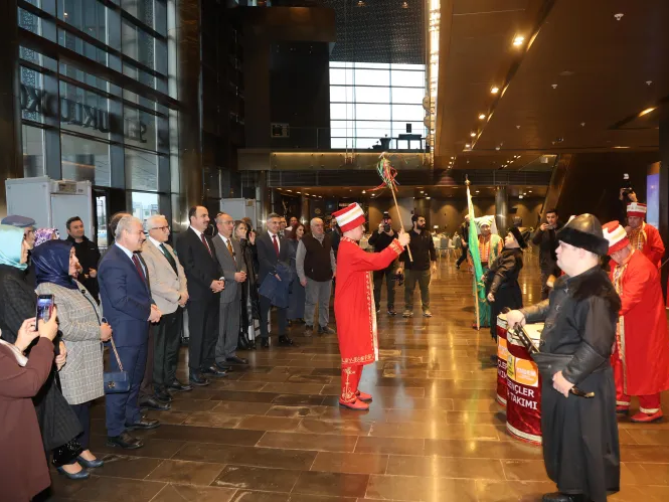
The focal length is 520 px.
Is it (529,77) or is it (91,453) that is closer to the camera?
(91,453)

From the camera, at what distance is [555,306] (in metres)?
2.62

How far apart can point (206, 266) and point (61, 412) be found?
2.53 m

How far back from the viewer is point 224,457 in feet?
12.2

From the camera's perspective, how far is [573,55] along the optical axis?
20.8 ft

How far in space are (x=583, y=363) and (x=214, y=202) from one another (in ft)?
53.3

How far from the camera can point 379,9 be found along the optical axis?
67.0ft

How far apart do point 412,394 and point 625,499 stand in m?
2.19

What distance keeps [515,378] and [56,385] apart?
313 cm

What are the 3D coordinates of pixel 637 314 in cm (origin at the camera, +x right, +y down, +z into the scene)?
(242, 51, 408)

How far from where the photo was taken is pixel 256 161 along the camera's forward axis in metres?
20.9

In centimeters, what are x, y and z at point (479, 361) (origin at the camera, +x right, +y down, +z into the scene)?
(171, 131, 607)

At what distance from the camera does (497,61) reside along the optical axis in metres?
7.03

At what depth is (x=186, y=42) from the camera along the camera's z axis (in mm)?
13700

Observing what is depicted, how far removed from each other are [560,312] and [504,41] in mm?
4776

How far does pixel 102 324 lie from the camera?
3.54 m

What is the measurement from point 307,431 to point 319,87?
22.5m

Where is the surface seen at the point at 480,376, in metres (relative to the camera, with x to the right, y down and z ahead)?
(1.56, 1.34, 5.49)

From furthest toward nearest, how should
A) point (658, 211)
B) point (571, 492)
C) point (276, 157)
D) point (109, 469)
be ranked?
point (276, 157)
point (658, 211)
point (109, 469)
point (571, 492)

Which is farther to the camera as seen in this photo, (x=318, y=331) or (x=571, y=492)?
(x=318, y=331)

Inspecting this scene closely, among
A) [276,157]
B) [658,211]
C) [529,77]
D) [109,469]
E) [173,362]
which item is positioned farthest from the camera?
[276,157]

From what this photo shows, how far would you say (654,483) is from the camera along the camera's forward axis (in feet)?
10.4
